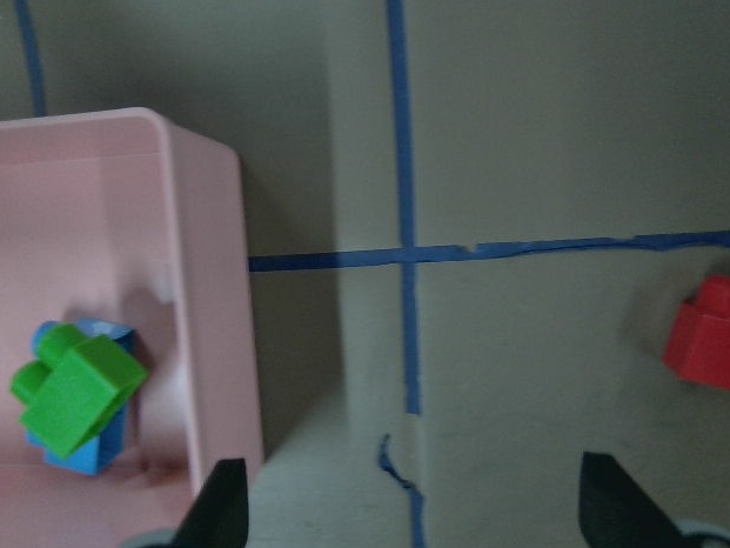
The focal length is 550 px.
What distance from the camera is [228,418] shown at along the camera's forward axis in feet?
0.976

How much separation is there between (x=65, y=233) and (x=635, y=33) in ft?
1.163

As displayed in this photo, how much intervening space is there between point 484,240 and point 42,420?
286 millimetres

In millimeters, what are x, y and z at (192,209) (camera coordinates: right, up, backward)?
(-81, 30, -258)

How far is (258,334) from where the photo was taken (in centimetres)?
34.7

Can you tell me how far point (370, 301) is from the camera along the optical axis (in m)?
0.332

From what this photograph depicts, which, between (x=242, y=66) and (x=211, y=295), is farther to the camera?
(x=242, y=66)

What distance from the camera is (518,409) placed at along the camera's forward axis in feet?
1.085

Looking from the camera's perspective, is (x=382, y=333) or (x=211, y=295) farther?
(x=382, y=333)

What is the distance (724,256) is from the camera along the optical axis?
0.297 m

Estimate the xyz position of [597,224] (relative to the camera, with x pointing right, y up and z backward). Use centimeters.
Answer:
(13.0, 2.8, -30.5)

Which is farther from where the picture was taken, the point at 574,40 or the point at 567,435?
the point at 567,435

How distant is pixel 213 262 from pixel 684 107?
0.861ft

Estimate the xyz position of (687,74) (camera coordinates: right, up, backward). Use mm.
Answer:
(170, 105, -286)

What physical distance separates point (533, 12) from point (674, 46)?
0.249 feet

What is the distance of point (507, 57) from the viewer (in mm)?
297

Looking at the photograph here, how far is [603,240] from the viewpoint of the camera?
1.001 feet

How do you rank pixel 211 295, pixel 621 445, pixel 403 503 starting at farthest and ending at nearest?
pixel 403 503 → pixel 621 445 → pixel 211 295

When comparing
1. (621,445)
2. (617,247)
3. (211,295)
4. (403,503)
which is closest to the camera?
(211,295)

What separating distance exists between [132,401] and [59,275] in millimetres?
95

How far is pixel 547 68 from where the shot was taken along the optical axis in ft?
0.968

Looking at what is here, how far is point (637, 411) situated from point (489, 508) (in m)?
0.109

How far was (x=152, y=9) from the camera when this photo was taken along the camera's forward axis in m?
0.320
